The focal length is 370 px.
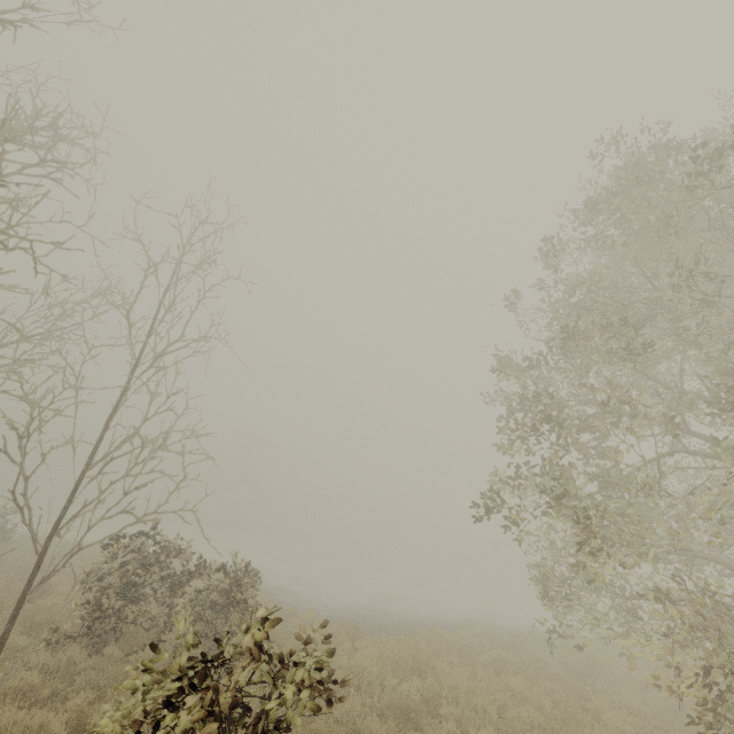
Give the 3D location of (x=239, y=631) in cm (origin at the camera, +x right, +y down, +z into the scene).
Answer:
(-125, 259, 360)

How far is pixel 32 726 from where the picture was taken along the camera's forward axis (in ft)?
16.2

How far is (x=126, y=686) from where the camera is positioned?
2.60 metres

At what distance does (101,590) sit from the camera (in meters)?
8.51

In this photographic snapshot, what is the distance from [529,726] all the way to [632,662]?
2694mm

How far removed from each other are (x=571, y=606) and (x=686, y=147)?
36.6 feet

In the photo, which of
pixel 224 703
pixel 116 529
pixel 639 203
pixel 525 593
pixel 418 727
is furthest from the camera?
pixel 116 529

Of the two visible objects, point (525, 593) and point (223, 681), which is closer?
point (223, 681)

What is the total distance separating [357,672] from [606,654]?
10790 millimetres

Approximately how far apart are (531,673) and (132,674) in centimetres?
1137

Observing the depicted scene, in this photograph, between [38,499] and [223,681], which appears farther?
[38,499]

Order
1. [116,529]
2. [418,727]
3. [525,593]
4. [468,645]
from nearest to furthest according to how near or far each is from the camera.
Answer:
[418,727], [468,645], [525,593], [116,529]

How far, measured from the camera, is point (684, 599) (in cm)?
823

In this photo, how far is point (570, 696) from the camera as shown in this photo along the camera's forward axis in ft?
30.1

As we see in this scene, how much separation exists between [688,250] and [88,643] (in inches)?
703

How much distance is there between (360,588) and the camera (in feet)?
74.0

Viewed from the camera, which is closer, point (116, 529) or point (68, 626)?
point (68, 626)

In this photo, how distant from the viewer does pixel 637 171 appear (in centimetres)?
816

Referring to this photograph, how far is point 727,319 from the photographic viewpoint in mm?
9141

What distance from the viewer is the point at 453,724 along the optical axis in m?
6.84
